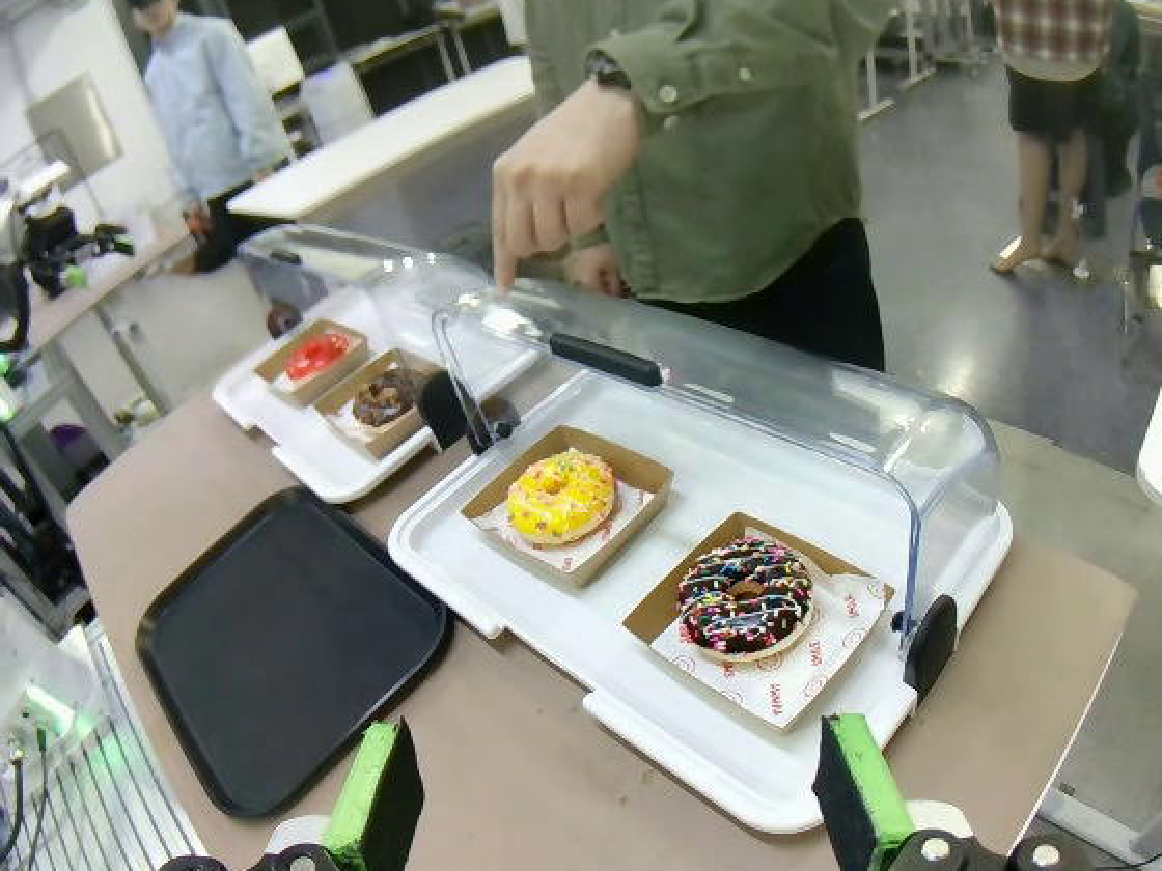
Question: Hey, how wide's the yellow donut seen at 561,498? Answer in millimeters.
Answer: 90

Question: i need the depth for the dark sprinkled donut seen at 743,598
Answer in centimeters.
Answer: 50.8

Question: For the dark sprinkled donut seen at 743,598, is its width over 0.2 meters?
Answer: No.

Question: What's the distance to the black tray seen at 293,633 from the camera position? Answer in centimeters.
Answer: 61.4

